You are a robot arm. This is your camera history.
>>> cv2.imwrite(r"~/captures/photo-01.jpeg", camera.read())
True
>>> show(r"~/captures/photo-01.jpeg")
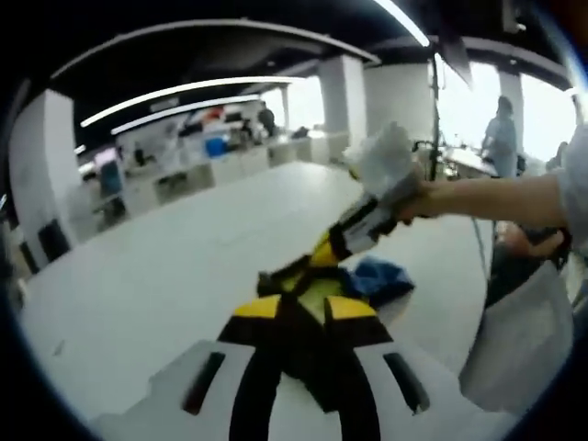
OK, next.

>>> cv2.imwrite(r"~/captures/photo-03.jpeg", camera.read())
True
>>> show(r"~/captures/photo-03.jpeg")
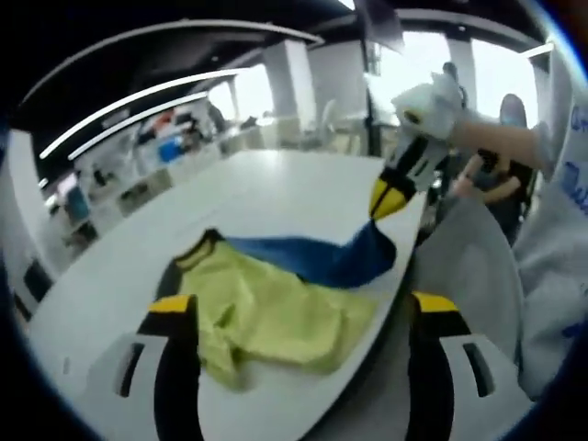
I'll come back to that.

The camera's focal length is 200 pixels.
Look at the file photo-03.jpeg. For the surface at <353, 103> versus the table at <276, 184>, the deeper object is the surface at <353, 103>.
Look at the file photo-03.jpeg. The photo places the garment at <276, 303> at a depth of 0.29 m.
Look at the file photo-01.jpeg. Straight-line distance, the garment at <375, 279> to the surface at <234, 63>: 4.80 m.
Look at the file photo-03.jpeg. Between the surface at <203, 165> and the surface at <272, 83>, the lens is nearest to the surface at <203, 165>.
